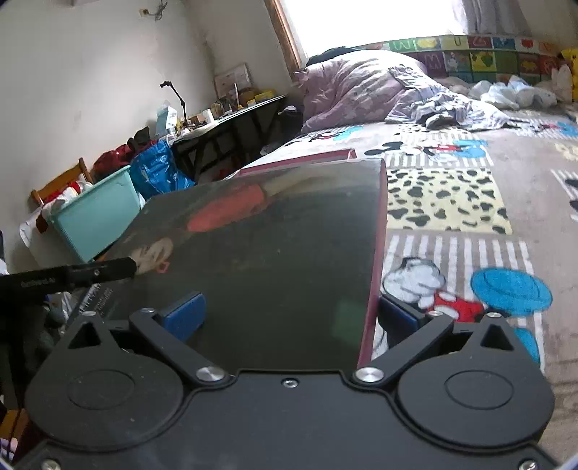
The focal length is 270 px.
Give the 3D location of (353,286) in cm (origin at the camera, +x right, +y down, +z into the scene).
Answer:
(2.8, 2.3, 11.5)

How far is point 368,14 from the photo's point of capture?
1.284 metres

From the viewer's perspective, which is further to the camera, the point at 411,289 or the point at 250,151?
the point at 250,151

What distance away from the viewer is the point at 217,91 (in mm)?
2117

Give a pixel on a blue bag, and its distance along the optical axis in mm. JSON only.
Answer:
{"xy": [155, 173], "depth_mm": 1259}

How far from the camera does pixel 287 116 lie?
171.2cm

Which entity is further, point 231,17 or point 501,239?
point 231,17

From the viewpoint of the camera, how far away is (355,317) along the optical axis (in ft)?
0.343

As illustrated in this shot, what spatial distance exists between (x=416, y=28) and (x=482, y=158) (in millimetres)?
1318

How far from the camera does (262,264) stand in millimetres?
142

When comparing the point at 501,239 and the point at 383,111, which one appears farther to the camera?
the point at 383,111

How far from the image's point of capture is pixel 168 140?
1.368 m

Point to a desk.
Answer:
(231,122)

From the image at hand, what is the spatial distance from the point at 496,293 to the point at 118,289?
388 mm

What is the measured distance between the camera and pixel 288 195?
179 millimetres

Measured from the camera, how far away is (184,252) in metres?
0.175

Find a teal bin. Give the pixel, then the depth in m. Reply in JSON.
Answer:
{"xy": [97, 213], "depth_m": 1.017}

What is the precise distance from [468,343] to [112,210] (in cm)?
137.1

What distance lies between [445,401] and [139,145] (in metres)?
1.625

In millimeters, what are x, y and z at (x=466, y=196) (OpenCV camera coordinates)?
(336, -70, 430)
